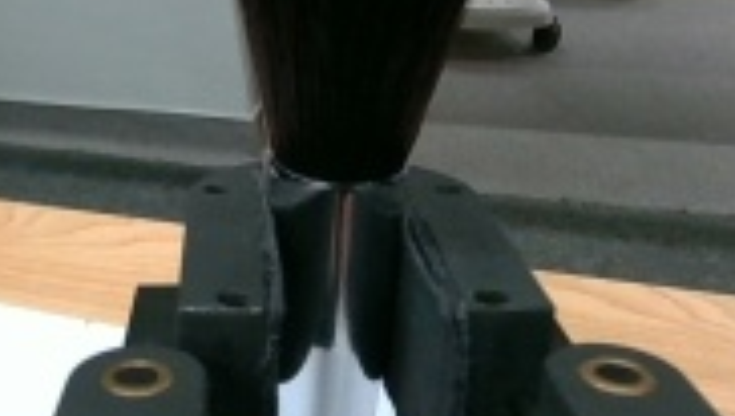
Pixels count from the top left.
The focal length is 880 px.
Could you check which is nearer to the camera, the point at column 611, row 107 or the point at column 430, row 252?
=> The point at column 430, row 252, by the look of it.
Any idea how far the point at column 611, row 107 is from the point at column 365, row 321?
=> The distance is about 165.8 centimeters.
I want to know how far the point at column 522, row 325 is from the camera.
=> Approximately 7.8 centimeters.
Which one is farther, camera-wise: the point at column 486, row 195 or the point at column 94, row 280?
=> The point at column 486, row 195 is the farther one.
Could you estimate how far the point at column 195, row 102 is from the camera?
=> The depth is 159.1 centimeters.
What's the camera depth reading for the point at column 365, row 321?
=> Its depth is about 9.8 centimeters.
